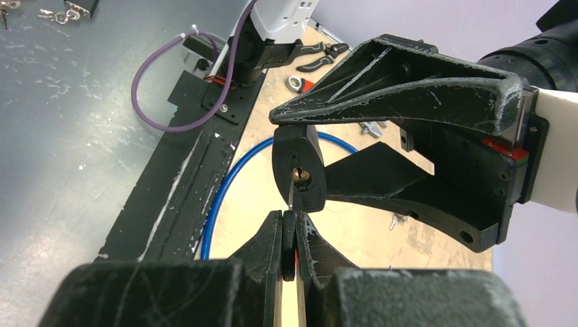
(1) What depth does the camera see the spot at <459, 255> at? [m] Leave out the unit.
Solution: 0.691
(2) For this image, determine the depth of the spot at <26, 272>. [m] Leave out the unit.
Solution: 0.327
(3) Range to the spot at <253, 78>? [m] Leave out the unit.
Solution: 0.506
